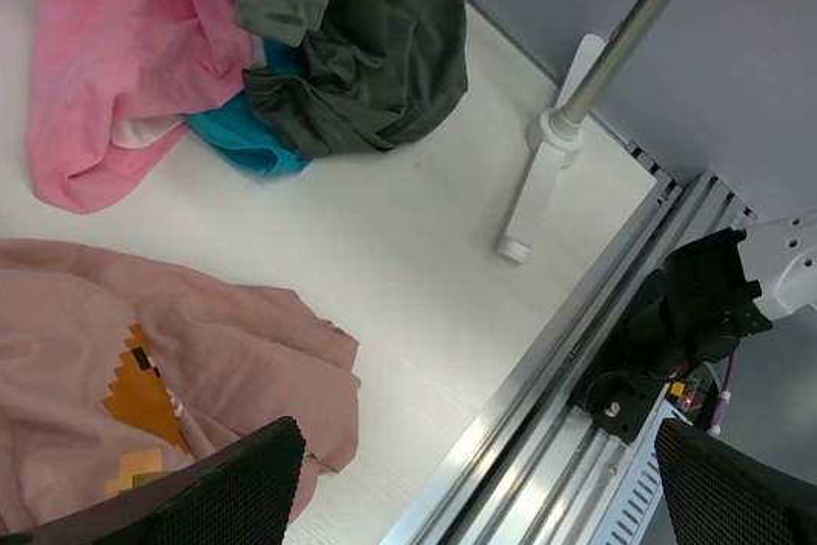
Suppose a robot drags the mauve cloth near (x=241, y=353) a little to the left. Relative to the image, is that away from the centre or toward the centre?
away from the centre
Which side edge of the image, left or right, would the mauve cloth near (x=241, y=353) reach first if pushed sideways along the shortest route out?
left
